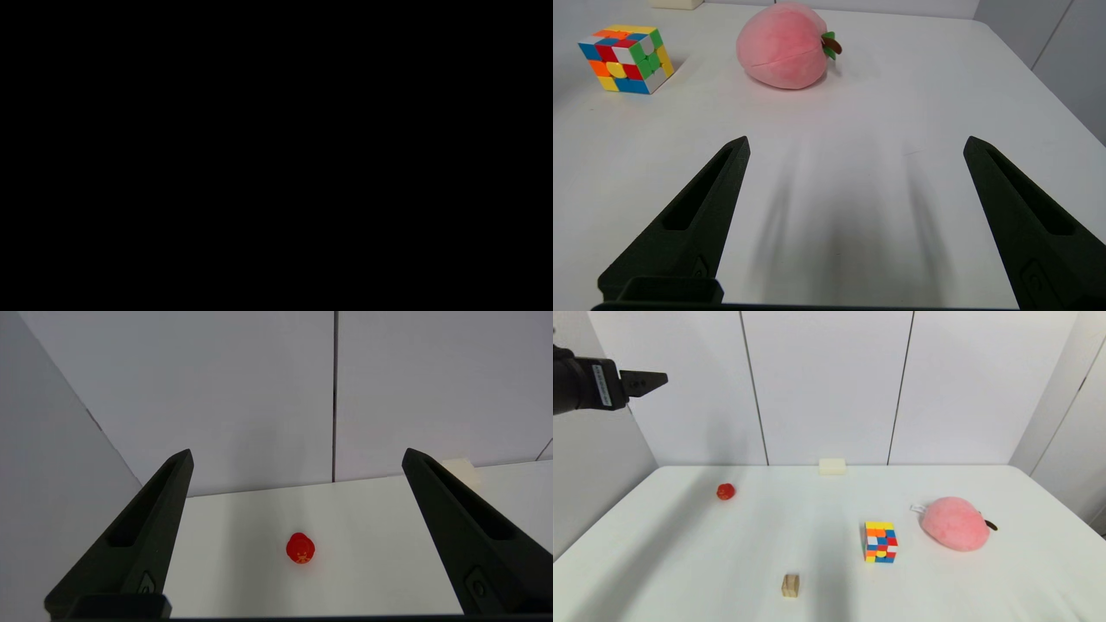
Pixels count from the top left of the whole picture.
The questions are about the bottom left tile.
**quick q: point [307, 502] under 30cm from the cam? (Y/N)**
N.

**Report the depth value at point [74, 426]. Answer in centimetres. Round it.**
40cm.

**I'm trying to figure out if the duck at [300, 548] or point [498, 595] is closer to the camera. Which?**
Point [498, 595].

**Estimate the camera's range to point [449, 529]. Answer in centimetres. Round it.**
9cm.

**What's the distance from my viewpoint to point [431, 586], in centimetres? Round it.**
41cm.

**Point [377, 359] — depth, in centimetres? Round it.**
40cm.

